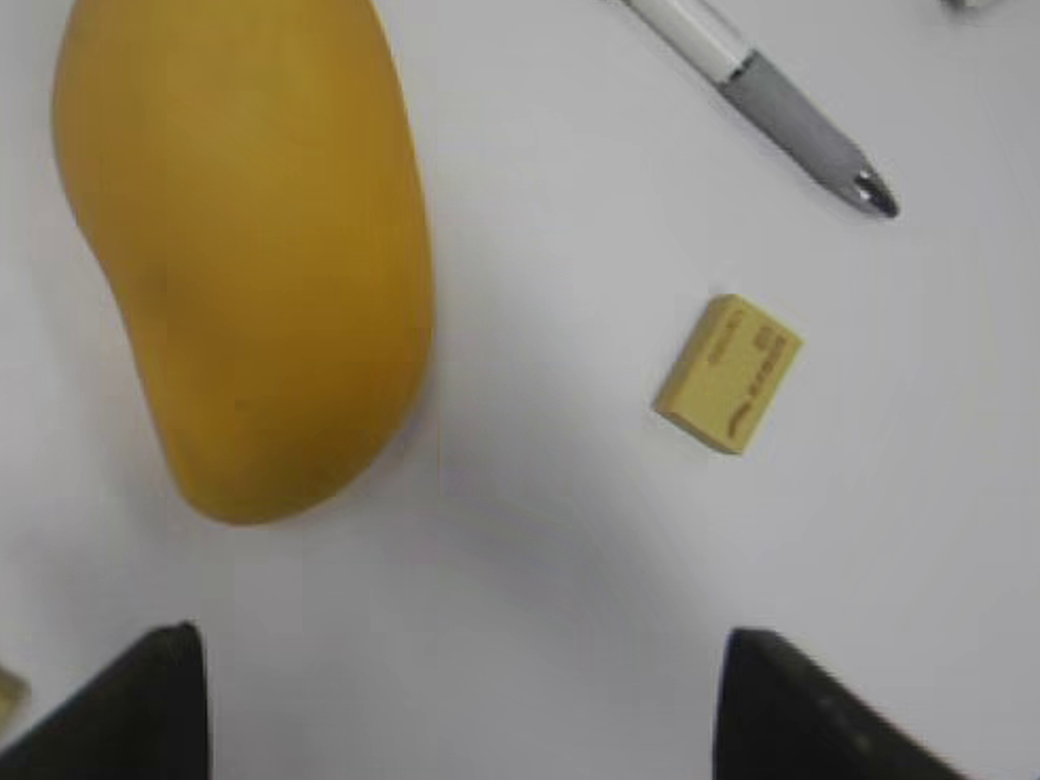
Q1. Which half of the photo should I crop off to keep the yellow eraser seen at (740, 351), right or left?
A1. Left

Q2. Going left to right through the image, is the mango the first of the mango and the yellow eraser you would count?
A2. Yes

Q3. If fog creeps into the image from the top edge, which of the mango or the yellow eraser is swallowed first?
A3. The mango

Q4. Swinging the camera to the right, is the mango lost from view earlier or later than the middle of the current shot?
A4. Earlier

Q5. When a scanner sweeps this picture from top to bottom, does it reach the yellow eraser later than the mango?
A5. Yes

